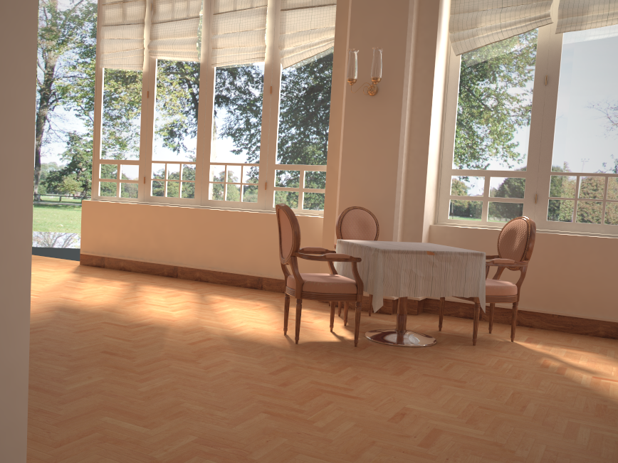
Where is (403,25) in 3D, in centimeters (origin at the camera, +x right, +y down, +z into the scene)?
(80, -175, 544)

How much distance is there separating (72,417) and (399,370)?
6.12 feet

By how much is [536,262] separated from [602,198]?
731mm

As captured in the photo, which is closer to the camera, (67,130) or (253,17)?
(253,17)

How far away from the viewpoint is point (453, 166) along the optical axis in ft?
19.0

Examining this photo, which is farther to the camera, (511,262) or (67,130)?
(67,130)

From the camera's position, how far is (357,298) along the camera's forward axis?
4.19 m

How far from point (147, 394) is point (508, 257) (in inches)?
119

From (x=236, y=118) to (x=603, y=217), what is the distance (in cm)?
372

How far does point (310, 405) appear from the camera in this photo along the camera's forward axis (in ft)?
9.72

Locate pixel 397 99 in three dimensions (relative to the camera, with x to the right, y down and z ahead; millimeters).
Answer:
(758, -1135, 5473)

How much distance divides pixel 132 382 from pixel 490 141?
3.84 metres

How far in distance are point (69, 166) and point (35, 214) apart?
4.00 ft

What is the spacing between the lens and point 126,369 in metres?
3.34

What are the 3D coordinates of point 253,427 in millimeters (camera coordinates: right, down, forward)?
(-235, 823, 2628)

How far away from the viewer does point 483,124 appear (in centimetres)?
565

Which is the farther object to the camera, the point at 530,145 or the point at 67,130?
the point at 67,130

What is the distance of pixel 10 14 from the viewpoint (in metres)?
1.73

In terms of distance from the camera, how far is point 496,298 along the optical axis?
14.8 feet

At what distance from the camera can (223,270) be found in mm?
6722

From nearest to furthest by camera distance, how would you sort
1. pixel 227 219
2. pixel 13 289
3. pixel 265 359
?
1. pixel 13 289
2. pixel 265 359
3. pixel 227 219

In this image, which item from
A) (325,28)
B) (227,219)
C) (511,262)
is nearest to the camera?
(511,262)

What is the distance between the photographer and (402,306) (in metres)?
4.53
